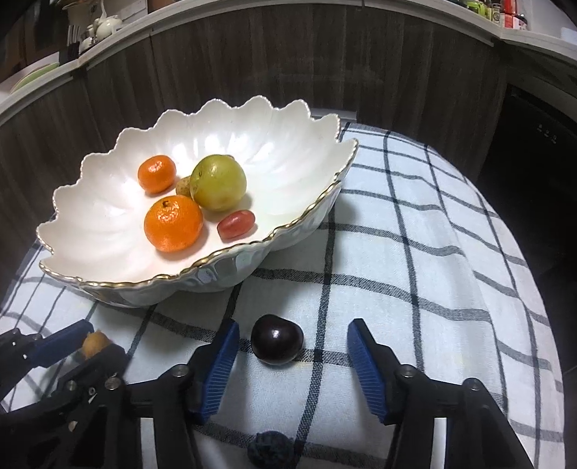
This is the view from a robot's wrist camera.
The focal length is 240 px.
- Distance, the blueberry at [269, 450] to point [119, 181] in centimeters?
= 29.4
- Work out how far the dark cherry at [276, 339] is from point [456, 336]. Give it in centimeters.
= 11.1
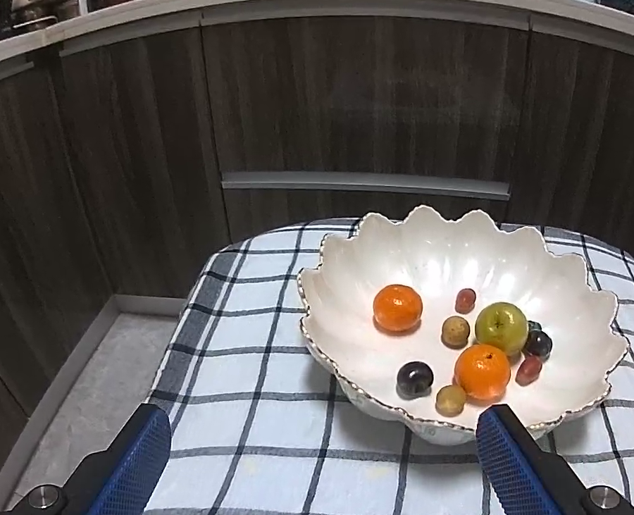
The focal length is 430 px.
- Distance, point [222, 339] to the white scalloped bowl at [568, 271] in centimeters?
= 34.5
- Work out how far point [54, 125] is from the green apple at [501, 325]. Give it in centimeters.
= 95.2
